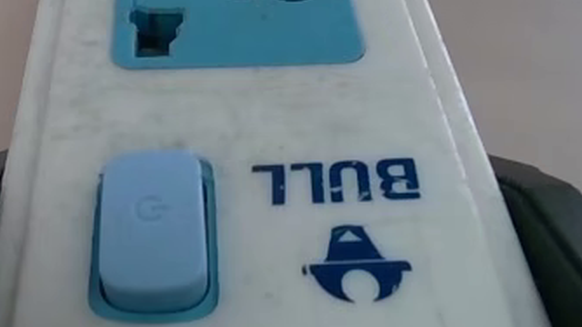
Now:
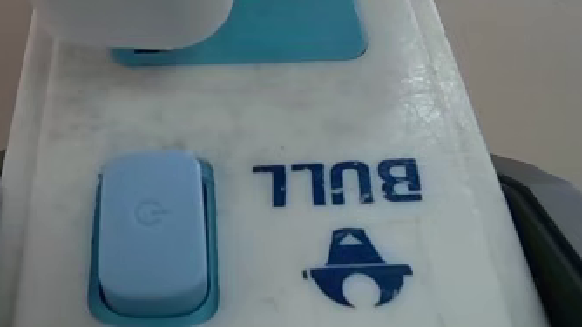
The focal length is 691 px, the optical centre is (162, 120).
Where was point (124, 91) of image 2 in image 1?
moved
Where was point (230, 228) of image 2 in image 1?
moved
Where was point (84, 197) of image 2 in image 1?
moved
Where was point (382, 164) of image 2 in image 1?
moved
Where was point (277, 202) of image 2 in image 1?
moved
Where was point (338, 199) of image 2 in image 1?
moved
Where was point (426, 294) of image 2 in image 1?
moved
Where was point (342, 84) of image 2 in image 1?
moved
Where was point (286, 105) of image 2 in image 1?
moved
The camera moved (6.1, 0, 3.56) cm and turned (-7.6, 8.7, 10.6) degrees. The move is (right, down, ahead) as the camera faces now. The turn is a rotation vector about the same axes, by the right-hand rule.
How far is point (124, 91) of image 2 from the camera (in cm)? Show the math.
Same point in image 1: it moved, so can't triangulate
Depth ≈ 8.7 cm
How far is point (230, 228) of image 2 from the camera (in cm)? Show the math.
Same point in image 1: it moved, so can't triangulate
Depth ≈ 7.4 cm
